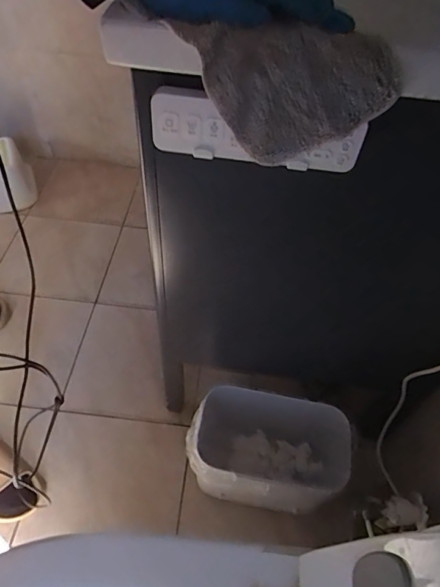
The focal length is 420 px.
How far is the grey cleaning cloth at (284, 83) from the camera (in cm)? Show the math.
Edges: (165, 21), (402, 89)
Actual span: about 20.2 cm
Span in the image = sqrt((402 - 165)^2 + (89 - 21)^2) = 247 px
Depth = focal length * actual span / span in the image = 420 * 20.2 / 247 = 34.3 cm
